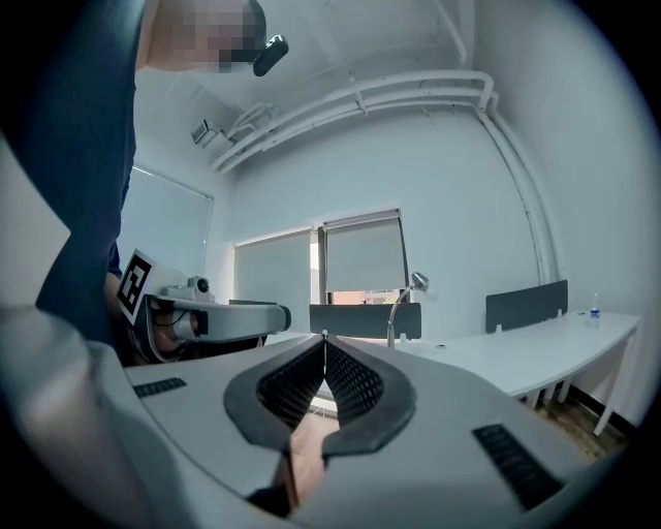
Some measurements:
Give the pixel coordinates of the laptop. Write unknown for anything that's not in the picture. unknown
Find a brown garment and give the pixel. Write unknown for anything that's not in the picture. unknown
